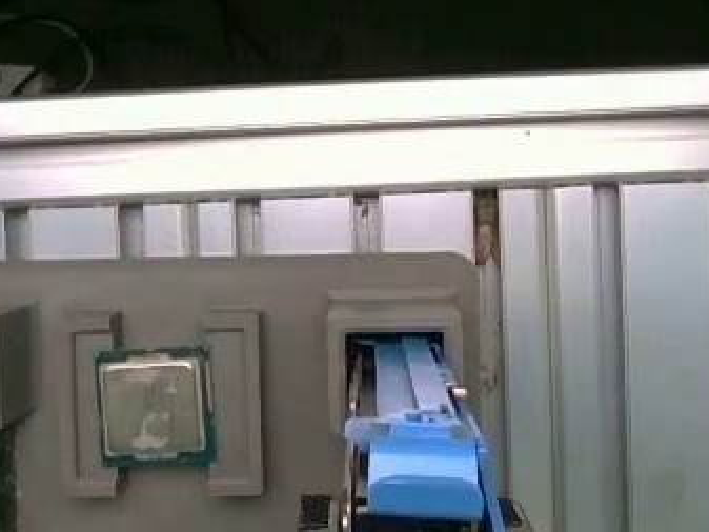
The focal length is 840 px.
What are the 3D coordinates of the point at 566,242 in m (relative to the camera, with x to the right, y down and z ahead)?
(0.070, -0.008, 0.277)

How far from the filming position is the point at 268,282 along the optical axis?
0.891ft

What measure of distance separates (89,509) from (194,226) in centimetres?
10.0

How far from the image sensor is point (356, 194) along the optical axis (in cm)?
27.7

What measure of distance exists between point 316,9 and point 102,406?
0.89 metres

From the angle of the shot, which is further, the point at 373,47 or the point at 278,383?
the point at 373,47

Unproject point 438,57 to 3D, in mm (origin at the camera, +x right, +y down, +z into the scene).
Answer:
(109, -271, 1070)

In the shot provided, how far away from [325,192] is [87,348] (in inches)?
3.59

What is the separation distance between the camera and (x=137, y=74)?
1.09 metres

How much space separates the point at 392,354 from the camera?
0.753 ft

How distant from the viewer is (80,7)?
1.08m

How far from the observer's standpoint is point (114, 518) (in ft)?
0.92

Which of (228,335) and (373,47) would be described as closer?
(228,335)

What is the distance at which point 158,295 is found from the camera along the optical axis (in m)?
0.27

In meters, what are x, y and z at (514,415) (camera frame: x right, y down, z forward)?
(0.053, 0.050, 0.282)

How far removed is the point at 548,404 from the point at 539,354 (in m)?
0.02

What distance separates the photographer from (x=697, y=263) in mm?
276

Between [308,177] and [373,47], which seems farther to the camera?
[373,47]

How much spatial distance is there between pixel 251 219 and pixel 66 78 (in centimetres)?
91.3

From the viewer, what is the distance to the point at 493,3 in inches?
41.80

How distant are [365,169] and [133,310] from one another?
0.09 meters
